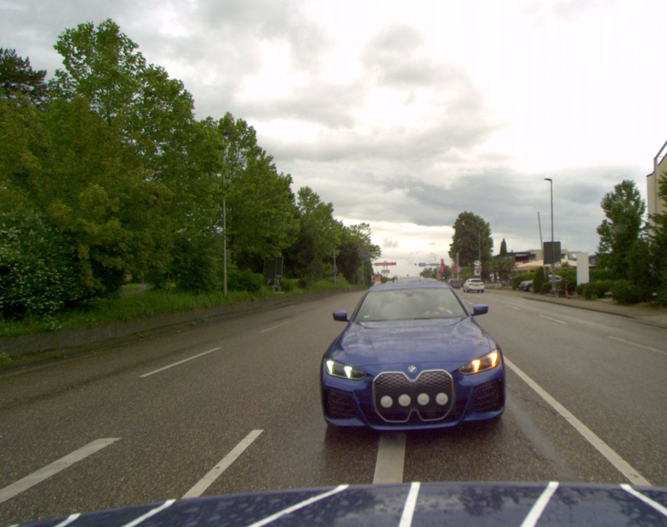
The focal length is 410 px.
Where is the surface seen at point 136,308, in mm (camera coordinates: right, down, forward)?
(-6426, 1598, 15700)

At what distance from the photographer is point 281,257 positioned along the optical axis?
29838 millimetres

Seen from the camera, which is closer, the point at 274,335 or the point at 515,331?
the point at 515,331

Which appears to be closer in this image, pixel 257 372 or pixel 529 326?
pixel 257 372

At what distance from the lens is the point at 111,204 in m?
13.1

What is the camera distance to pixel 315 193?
45.6 meters

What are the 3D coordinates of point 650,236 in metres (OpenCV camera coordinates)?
(13.04, -1.15, 14.49)

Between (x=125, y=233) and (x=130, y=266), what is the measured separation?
3.24 feet

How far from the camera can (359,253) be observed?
6827 cm

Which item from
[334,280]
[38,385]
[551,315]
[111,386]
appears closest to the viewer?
[111,386]

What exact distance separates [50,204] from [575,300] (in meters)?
24.2

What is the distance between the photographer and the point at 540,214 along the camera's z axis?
105ft

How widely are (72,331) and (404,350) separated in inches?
433

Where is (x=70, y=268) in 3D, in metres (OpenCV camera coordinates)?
(-6.56, 0.18, 12.34)

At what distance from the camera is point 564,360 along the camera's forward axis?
23.1 feet

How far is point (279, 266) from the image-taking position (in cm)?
2984

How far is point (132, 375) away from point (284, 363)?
287 cm

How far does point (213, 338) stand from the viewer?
1383 centimetres

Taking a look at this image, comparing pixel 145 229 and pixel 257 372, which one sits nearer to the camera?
pixel 257 372

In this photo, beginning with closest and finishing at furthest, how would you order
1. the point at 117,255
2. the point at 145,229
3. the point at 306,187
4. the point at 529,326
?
the point at 529,326, the point at 117,255, the point at 145,229, the point at 306,187

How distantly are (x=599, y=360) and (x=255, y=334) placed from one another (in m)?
10.1

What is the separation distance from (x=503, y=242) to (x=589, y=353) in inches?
1887

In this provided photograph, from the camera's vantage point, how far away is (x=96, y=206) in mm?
13274
